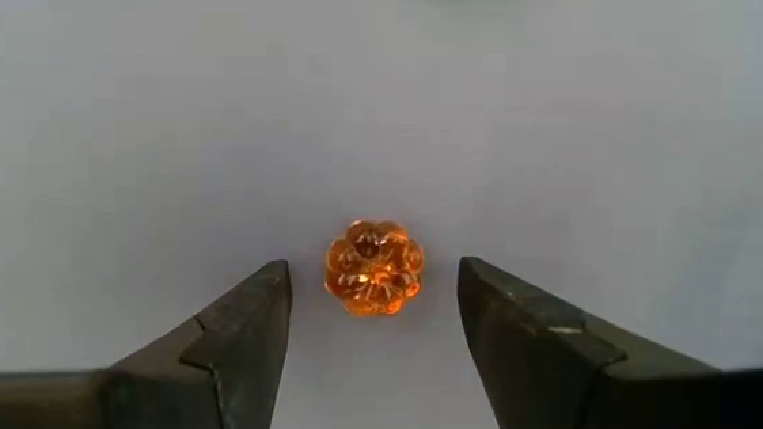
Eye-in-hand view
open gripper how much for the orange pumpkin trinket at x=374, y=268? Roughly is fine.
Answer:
0.02m
